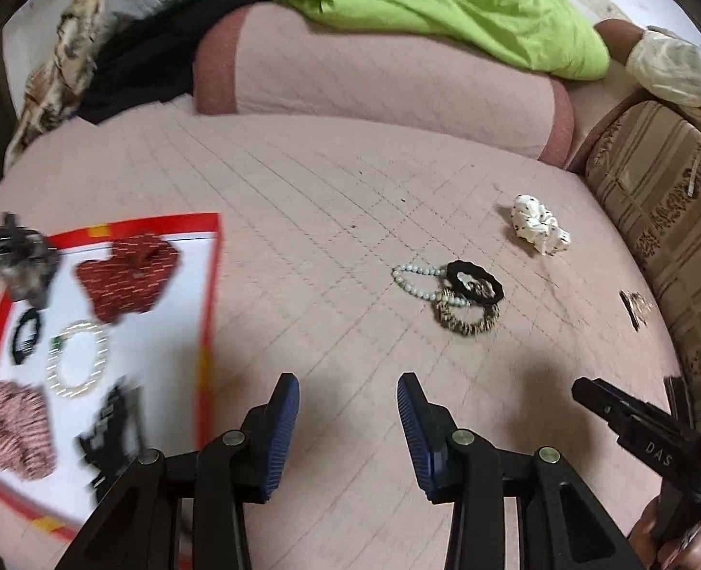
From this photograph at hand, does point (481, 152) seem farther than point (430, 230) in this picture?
Yes

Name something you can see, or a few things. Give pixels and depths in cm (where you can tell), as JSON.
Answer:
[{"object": "pale bead bracelet", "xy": [417, 281]}, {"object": "black hair tie", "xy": [475, 281]}, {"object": "red scrunchie", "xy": [128, 279], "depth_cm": 17.6}, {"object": "leopard-print tie", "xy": [467, 315]}, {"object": "bead ring", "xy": [78, 361]}, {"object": "red-rimmed tray", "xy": [210, 281], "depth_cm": 19.4}]

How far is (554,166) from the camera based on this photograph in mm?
519

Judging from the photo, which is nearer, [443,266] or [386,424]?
[386,424]

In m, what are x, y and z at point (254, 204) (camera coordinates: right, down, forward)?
(-0.098, -0.083, 0.285)

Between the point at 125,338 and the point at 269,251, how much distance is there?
145mm

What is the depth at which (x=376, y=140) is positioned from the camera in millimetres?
401

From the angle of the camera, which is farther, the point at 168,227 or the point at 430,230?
the point at 430,230

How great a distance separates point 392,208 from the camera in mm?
311

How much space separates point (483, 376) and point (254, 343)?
7.19 inches

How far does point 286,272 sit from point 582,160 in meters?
0.743

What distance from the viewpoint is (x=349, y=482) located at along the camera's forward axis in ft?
0.518

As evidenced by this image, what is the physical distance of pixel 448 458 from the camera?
2.68 inches

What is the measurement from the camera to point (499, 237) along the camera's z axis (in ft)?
1.044

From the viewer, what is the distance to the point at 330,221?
0.940 ft

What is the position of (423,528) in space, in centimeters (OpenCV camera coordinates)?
(4.9, 15.9, 14.2)

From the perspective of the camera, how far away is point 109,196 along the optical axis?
0.890 feet

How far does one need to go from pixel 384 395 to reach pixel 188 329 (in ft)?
0.497
